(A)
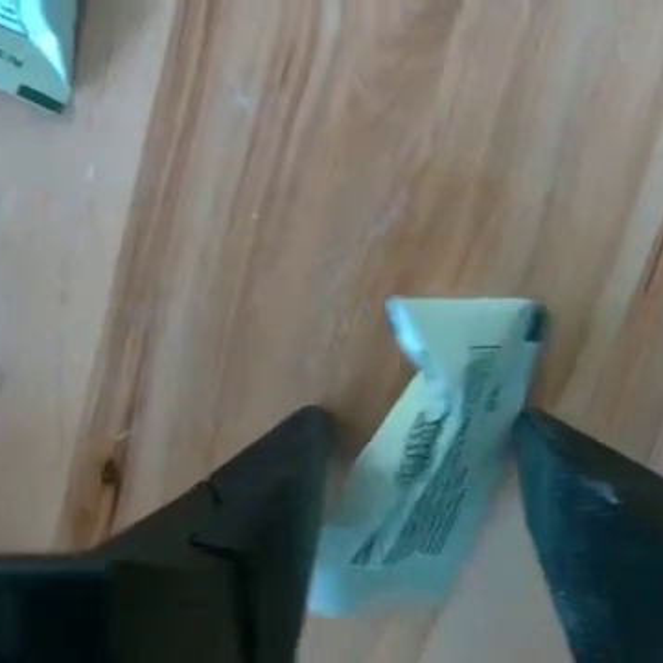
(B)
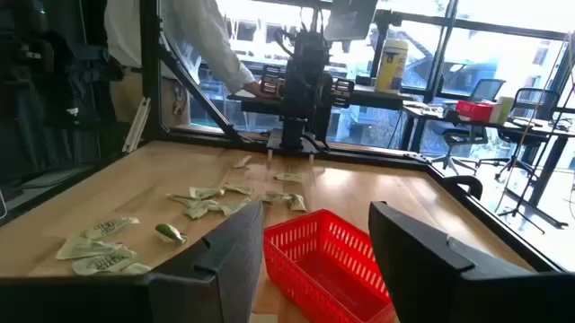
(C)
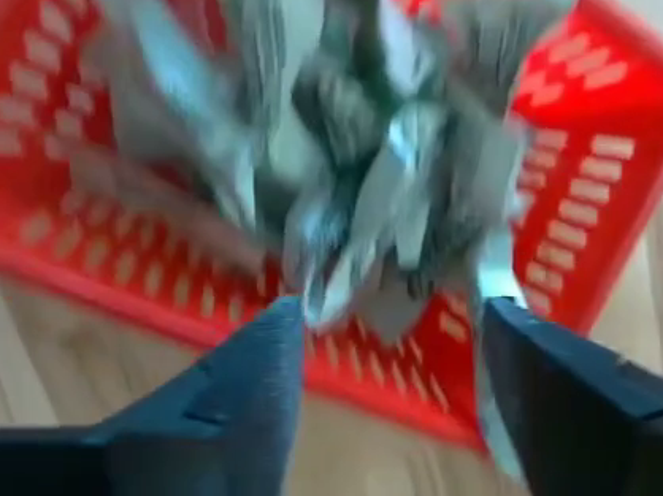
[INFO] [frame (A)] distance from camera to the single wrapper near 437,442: 94 mm
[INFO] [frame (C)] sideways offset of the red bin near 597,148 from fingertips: 62 mm to the right
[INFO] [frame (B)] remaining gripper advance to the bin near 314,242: 229 mm
